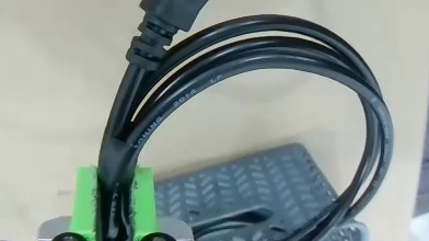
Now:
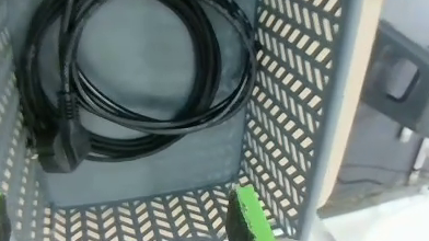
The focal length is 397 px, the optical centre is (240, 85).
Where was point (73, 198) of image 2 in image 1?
out of view
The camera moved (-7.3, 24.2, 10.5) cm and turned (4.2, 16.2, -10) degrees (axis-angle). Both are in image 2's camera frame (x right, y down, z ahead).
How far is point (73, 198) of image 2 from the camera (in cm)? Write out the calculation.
Same point in image 1: out of view, so can't triangulate
Depth ≈ 35.5 cm
